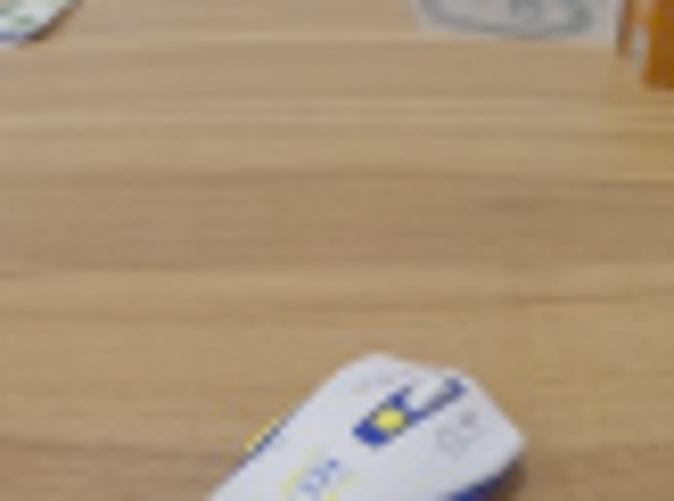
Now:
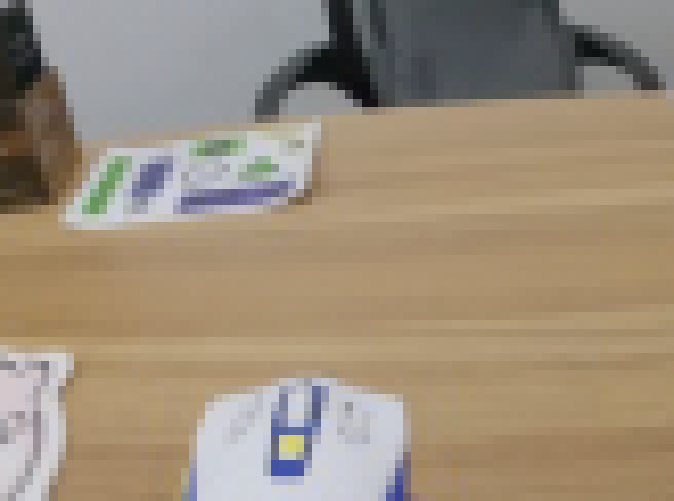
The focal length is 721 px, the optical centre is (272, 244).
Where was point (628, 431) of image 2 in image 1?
[197, 170]
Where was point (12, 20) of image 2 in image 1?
out of view
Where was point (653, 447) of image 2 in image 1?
[212, 180]
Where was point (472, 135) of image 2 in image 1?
out of view
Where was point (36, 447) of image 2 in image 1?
out of view
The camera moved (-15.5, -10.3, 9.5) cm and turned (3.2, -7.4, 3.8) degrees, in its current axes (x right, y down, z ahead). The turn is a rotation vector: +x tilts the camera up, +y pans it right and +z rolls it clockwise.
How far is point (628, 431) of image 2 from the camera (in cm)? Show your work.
Same point in image 1: (197, 170)
Lens distortion: too large to triangulate
Depth ≈ 29.3 cm
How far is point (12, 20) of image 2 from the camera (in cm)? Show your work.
Same point in image 1: out of view, so can't triangulate
Depth ≈ 55.7 cm
